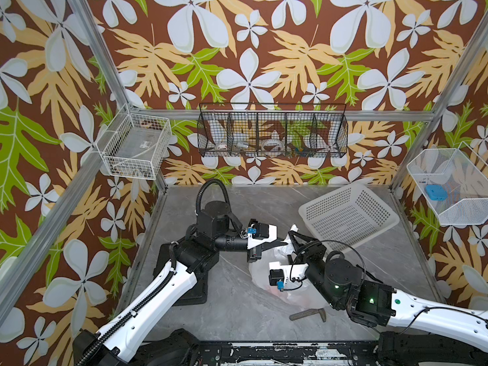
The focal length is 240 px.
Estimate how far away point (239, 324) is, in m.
0.821
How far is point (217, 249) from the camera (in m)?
0.546
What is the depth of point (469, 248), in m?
0.792
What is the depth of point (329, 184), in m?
1.273
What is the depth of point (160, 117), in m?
0.923
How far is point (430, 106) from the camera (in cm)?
94.3
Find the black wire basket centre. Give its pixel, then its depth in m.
(242, 129), 1.009 m
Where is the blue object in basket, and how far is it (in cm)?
(436, 192), 84.1 cm
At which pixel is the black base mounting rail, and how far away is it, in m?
(364, 351), 0.766 m
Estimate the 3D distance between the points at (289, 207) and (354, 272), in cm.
69.7
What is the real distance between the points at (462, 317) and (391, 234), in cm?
66.1
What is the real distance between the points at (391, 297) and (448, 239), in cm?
58.8
